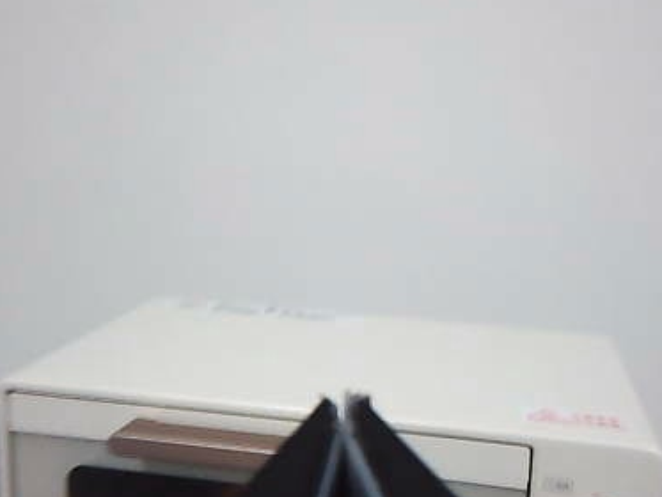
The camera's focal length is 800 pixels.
> how far apart the oven seen at x=354, y=370 and the surface at x=233, y=212
(a) 20.2 cm
(b) 39.4 cm
b
> Work out how far the oven seen at x=354, y=370 is from the camera's viewpoint.
(a) 30.0 cm
(b) 48.6 cm
b
> Camera-to-surface at x=126, y=189 range?
(a) 343.7 cm
(b) 171.6 cm
(c) 85.7 cm
c
> How far off is the surface at x=540, y=32 from whoever took this picture?
(a) 16.6 cm
(b) 7.7 cm
(c) 35.7 cm
(d) 76.8 cm
d
> Find the depth of the surface at x=625, y=105.
(a) 110.3 cm
(b) 53.4 cm
(c) 158.4 cm
(d) 76.8 cm
d
> I want to know how far the surface at x=233, y=212 is from the camera.
(a) 84.4 cm
(b) 166.7 cm
a
> whats closer to the camera the surface at x=233, y=487 or the surface at x=133, y=102
(a) the surface at x=233, y=487
(b) the surface at x=133, y=102
a
> What's the distance between the surface at x=133, y=102 and the surface at x=540, y=32?
(a) 163.0 cm
(b) 41.5 cm
(c) 65.4 cm
(d) 103.3 cm
b
